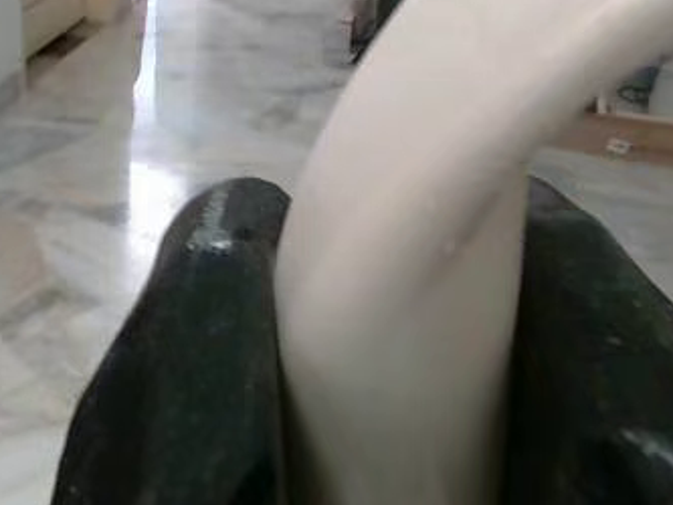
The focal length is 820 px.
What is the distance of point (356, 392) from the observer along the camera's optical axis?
6.4cm

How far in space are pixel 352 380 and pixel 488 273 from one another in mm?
13

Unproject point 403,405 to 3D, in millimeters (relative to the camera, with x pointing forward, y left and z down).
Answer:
(64, -5, 12)

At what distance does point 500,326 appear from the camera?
6.5 cm

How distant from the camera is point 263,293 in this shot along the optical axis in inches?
2.65

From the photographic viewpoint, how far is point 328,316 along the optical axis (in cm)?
6.2

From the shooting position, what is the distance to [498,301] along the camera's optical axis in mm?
63

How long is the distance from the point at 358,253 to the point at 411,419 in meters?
0.015

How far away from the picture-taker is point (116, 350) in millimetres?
63

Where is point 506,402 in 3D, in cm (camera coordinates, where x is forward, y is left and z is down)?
(7.0, -1.4, 1.2)

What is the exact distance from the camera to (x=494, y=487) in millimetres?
74

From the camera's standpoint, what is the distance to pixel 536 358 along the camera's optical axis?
0.067 meters

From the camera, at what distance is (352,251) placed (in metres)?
0.060

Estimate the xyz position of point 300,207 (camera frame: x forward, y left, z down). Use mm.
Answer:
(65, 3, -4)
